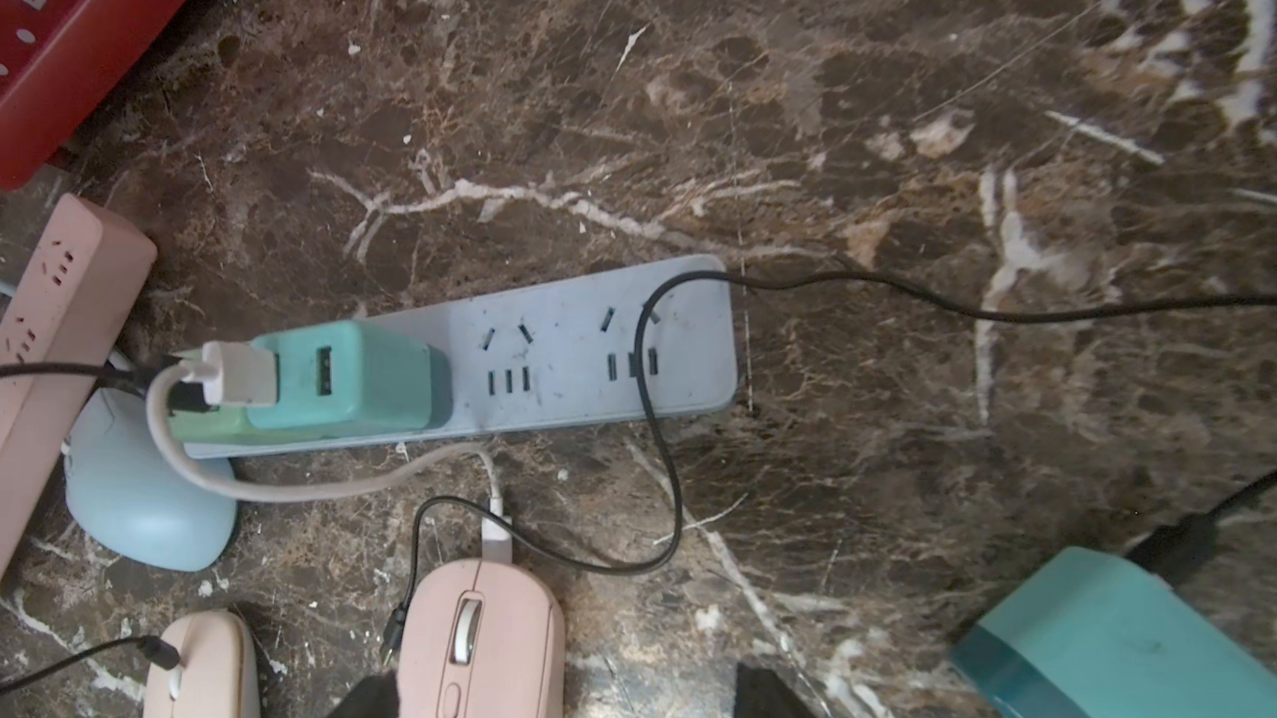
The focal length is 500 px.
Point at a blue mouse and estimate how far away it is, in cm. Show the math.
Pixel: (139, 508)
Endpoints: (74, 423), (206, 566)
Size in the image = sqrt((206 - 74)**2 + (566 - 423)**2) = 195 px
Physical size ~ 8.9 cm
Distance from the camera = focal length * physical size / size in the image = 500 * 8.9 / 195 = 22.8 cm
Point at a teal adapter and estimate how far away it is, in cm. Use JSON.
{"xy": [353, 372], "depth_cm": 13.2}
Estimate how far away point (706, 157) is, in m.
0.18
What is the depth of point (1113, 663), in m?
0.12
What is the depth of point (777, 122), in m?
0.17
